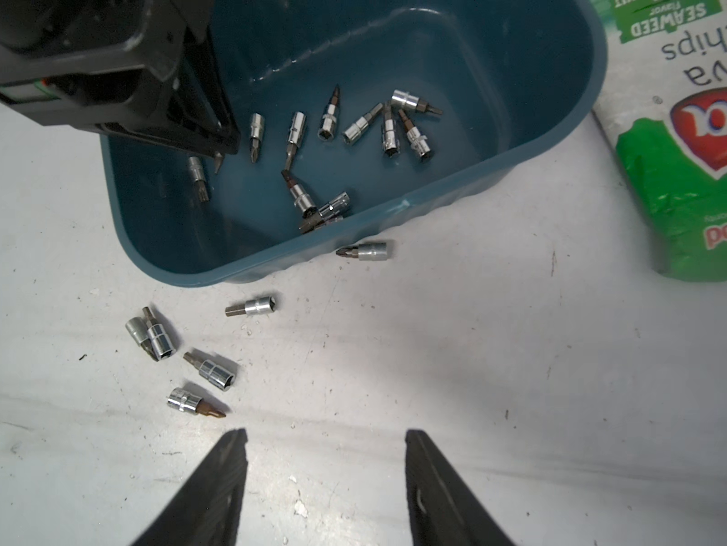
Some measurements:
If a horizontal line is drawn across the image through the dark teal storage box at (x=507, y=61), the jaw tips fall below it.
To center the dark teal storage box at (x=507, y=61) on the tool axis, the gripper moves 10.9 centimetres to the right and 11.3 centimetres up.
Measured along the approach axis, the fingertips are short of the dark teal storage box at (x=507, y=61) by 16.1 centimetres.
